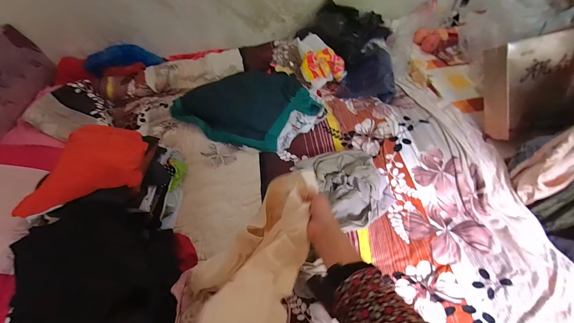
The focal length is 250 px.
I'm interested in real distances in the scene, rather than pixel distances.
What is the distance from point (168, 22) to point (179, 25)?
49 mm

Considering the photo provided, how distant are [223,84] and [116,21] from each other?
66.6 cm

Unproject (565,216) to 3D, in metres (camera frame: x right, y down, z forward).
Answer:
(0.843, 0.166, 0.746)

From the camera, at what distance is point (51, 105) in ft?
3.202

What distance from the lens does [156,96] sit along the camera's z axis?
3.925ft

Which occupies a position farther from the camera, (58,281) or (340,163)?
(340,163)

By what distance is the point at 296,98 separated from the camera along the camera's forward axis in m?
1.088

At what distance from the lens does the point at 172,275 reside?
708 millimetres

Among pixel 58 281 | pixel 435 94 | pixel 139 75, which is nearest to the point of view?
pixel 58 281

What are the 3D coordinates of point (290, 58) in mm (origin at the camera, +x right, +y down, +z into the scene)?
(20, -538, 1283)

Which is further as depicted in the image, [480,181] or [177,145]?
[177,145]

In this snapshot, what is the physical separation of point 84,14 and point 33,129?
59.3cm

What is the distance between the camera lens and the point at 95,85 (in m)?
1.077

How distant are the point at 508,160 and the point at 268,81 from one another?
921 millimetres

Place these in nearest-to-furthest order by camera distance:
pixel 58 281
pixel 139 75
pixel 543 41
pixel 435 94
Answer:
1. pixel 58 281
2. pixel 543 41
3. pixel 435 94
4. pixel 139 75

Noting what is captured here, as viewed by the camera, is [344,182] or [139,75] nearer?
[344,182]

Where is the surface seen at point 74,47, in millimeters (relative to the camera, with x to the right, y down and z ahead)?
(-1012, -544, 1176)

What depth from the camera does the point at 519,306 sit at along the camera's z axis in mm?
674

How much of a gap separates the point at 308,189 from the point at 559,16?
113.7 cm

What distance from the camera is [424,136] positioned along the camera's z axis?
87.9 cm

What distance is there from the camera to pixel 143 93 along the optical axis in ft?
3.873

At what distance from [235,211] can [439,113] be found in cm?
86.0

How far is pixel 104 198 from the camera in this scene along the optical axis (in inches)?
24.69
